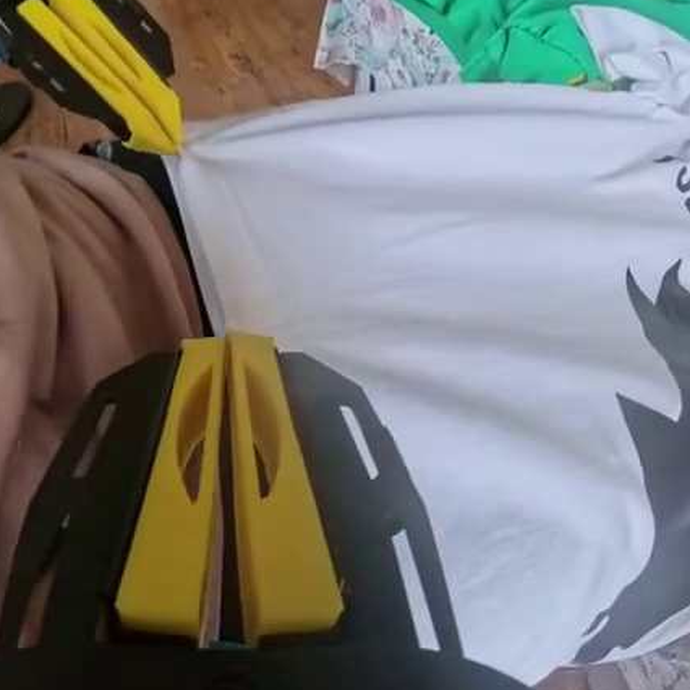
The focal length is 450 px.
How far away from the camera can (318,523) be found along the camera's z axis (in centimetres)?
7.3

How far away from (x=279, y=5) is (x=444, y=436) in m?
2.121

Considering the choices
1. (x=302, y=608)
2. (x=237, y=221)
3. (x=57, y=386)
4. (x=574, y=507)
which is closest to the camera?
(x=302, y=608)

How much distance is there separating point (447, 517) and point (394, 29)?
86.1 cm

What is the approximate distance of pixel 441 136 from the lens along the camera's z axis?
1.238ft

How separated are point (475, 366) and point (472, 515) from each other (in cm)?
8.9

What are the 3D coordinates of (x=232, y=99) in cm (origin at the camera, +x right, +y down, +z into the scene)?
(-35.7, -86.1, 140.6)

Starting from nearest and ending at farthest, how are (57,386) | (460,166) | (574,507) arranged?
1. (57,386)
2. (574,507)
3. (460,166)

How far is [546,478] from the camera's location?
0.782 ft

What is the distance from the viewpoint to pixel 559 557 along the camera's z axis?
0.222m

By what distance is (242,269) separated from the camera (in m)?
0.273

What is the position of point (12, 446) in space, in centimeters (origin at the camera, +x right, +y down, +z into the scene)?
(-10.7, 3.4, 11.7)

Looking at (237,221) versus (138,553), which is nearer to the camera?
(138,553)

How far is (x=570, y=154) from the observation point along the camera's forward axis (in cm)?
42.5

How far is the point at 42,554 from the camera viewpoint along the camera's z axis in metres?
0.055

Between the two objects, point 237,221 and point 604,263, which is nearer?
point 237,221

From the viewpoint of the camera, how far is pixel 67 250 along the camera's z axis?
17.8 centimetres

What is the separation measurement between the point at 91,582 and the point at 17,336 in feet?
0.358

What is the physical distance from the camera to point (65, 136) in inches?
51.63

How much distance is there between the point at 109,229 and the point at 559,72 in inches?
21.14

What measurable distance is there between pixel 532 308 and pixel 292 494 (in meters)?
0.298

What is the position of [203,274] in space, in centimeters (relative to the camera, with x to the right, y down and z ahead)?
(-8.4, -4.3, 25.9)

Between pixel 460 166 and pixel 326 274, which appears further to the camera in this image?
pixel 460 166
